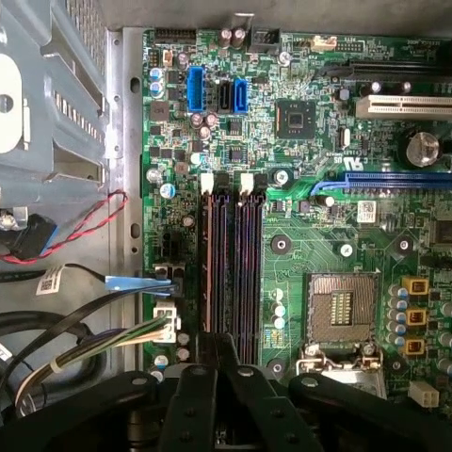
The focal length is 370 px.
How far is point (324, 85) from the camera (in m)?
0.209
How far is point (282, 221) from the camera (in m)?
0.215
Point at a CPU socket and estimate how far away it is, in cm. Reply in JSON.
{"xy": [340, 305], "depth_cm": 22.1}
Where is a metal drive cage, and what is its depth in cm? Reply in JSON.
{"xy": [0, 113], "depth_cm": 6.5}
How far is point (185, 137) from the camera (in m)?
0.207
